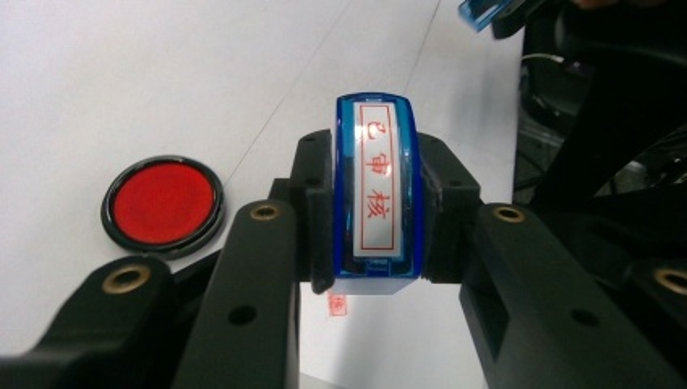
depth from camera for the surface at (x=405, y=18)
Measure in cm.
It's about 38.7 cm away.
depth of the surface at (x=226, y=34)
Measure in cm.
Around 32.4 cm.
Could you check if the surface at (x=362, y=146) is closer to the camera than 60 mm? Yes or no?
No
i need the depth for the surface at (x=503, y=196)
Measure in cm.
Roughly 27.5 cm from the viewpoint.
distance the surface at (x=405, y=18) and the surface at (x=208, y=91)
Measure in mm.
Looks like 235 mm.
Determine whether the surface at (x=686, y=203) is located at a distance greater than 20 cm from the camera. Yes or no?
Yes
